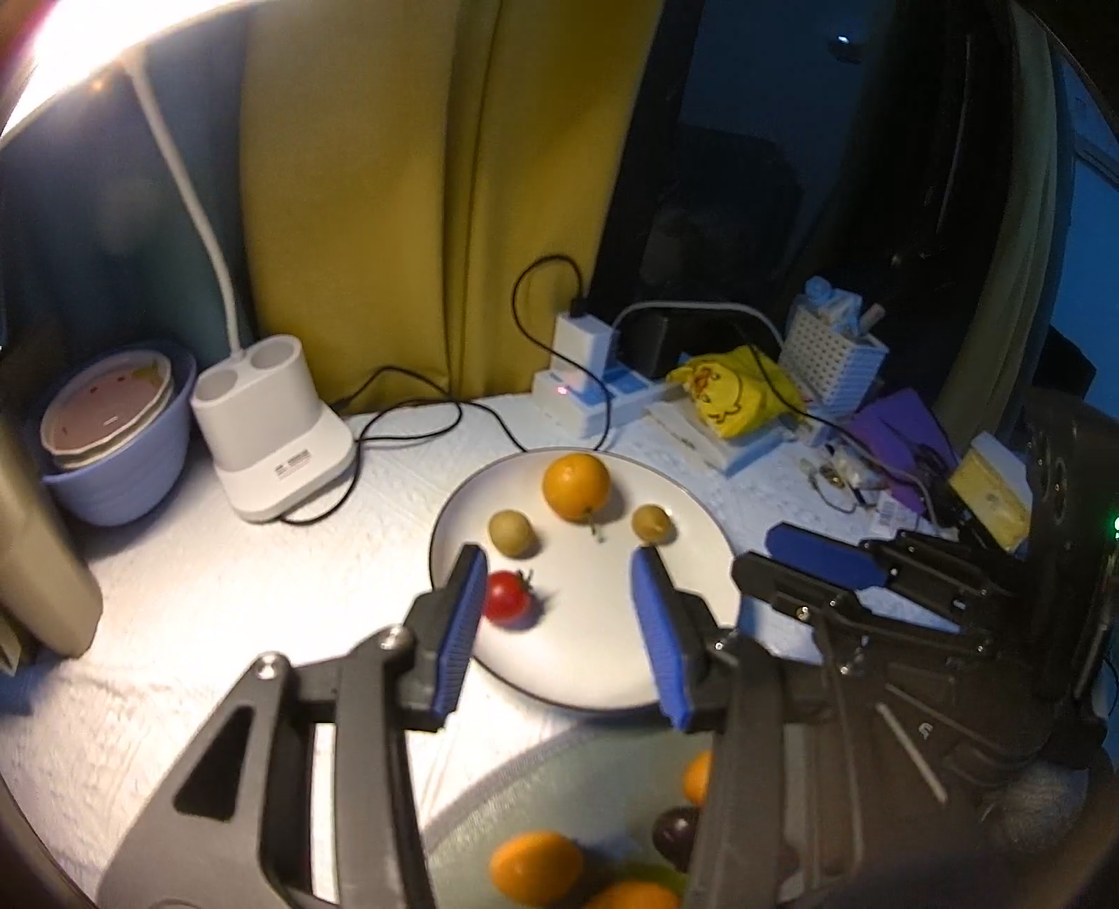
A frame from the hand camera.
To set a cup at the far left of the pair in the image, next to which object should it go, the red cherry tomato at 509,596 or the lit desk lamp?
The lit desk lamp
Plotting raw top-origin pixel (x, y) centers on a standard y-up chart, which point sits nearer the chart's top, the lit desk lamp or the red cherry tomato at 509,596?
The red cherry tomato
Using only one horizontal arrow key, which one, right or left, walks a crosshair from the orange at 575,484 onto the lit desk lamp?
Left
